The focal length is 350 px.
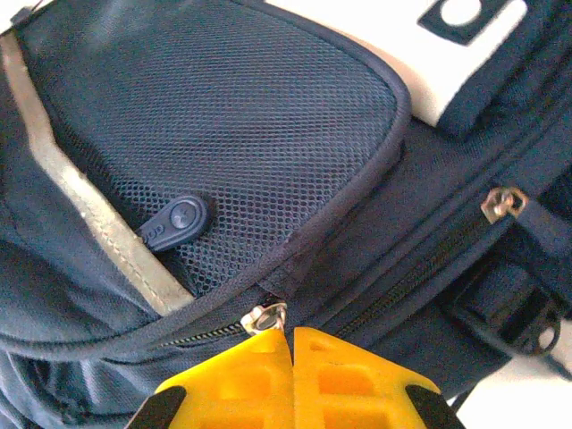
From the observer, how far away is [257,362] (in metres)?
0.072

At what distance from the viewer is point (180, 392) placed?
0.062 m

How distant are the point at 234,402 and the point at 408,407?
28mm

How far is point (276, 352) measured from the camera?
7.6 centimetres

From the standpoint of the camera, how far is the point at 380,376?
6.6 cm

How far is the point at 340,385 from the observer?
0.072 meters

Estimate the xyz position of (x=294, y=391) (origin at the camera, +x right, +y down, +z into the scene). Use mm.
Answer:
(2, 30, 61)

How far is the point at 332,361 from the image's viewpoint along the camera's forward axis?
72 mm

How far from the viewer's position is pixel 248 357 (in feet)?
0.244

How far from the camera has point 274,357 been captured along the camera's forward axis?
0.242 ft

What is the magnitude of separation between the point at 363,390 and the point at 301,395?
18mm

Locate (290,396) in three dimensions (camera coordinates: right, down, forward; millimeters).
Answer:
(1, 31, 60)

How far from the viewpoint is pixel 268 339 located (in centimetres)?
8.2

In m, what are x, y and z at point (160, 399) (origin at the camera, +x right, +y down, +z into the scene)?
(-0.021, 0.031, 0.060)
